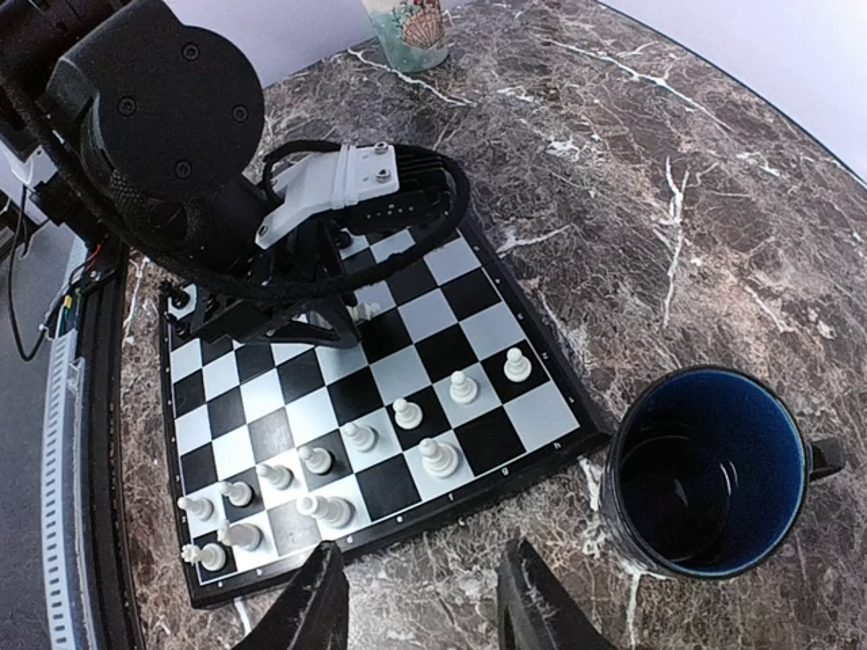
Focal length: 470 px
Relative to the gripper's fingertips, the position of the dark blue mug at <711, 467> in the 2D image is higher.
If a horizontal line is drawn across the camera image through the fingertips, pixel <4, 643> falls below it.
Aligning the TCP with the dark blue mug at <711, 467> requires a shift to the right.
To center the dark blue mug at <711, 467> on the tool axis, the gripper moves 16.0 cm right and 7.6 cm down.
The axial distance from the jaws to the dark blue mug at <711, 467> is 9.8 cm.
